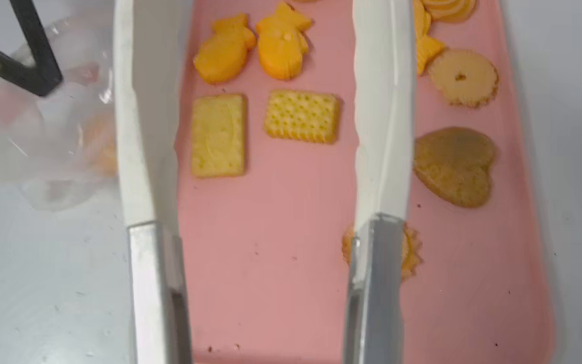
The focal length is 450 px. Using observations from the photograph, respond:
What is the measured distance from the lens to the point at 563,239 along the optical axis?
28.2cm

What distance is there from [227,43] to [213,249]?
0.14 meters

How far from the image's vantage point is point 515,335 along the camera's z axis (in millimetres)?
256

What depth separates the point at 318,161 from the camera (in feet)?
0.98

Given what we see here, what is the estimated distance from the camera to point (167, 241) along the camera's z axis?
7.6cm

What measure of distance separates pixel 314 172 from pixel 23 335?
204mm

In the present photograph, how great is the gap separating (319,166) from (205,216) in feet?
0.26

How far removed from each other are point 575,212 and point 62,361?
31.5cm

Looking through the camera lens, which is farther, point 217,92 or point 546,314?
point 217,92

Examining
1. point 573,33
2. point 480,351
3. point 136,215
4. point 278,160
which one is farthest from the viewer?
point 573,33

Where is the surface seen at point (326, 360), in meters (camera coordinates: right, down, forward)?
(0.018, 0.089, 0.248)

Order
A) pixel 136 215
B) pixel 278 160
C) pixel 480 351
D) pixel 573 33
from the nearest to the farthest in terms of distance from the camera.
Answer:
1. pixel 136 215
2. pixel 480 351
3. pixel 278 160
4. pixel 573 33

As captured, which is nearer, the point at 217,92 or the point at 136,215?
the point at 136,215

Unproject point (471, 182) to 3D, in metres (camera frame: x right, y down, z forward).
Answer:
(0.106, 0.000, 0.284)

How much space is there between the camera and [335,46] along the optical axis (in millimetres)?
337

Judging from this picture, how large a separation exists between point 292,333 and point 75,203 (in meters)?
0.16

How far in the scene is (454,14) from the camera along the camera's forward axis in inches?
13.44

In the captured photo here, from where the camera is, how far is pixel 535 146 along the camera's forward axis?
1.009 feet

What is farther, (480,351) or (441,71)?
(441,71)

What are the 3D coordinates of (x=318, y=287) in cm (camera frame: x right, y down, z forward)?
(1.5, 5.7, 26.4)

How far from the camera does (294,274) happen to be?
0.877ft

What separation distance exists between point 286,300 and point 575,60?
10.12 inches

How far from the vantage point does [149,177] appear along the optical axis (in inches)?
3.05
